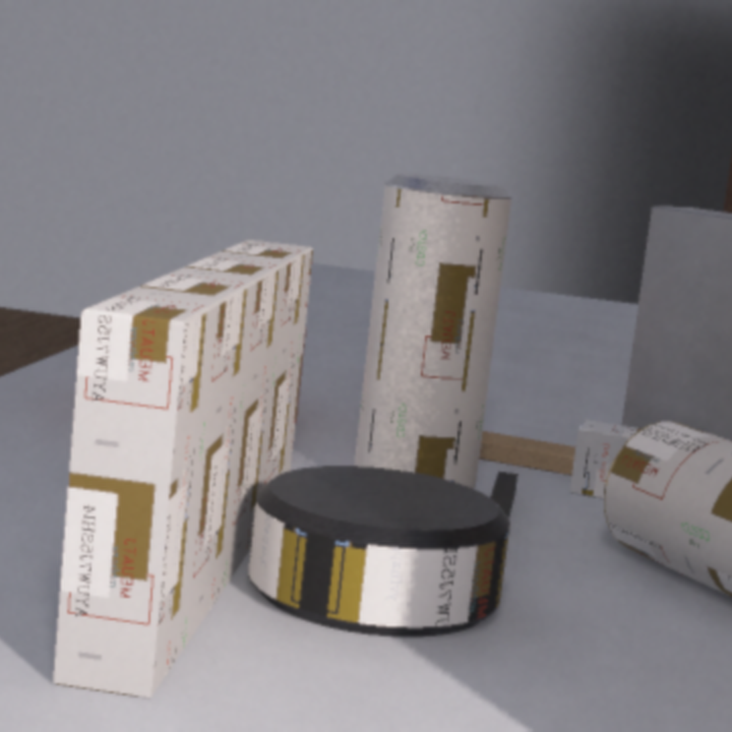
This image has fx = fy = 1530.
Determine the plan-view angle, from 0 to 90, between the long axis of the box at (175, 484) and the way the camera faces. approximately 5 deg
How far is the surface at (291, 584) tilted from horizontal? approximately 90 deg
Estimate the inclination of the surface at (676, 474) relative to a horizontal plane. approximately 56 deg
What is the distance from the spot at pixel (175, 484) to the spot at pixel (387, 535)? approximately 88 millimetres
